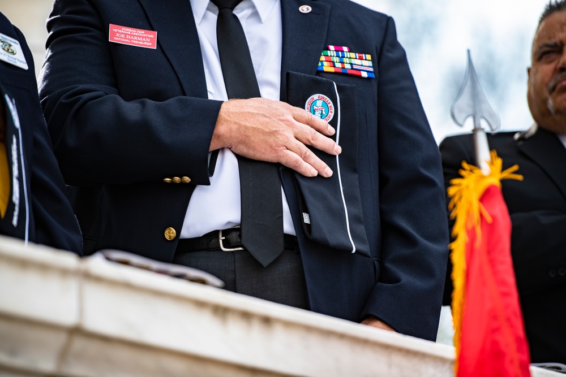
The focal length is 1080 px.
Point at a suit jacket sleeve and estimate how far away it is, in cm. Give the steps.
Location: (408, 203)
Edge pixels: (390, 18), (415, 334)
Span in the image = √((415 - 390)² + (334 - 18)²) = 317 px
Real span ≈ 50.5 cm
Distance from the camera = focal length · real span / span in the image = 1080 · 50.5 / 317 = 172.1 cm
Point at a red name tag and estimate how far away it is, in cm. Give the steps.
Location: (133, 37)
Edge pixels: (110, 32), (157, 41)
Span in the image = √((157 - 110)² + (41 - 32)²) = 48 px
Real span ≈ 7.5 cm
Distance from the camera = focal length · real span / span in the image = 1080 · 7.5 / 48 = 168.8 cm
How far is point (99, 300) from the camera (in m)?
1.13
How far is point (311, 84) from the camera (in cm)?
169.0
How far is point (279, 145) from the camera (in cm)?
159.7
